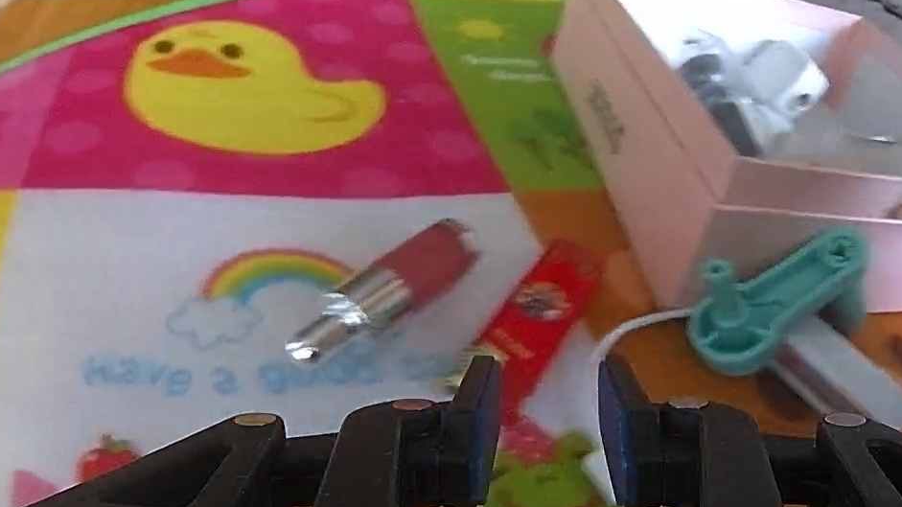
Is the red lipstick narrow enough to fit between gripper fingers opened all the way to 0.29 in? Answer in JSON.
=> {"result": false}
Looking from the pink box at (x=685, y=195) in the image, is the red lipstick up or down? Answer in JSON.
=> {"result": "down"}
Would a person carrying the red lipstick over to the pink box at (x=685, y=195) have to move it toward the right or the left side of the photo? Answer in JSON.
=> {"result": "right"}
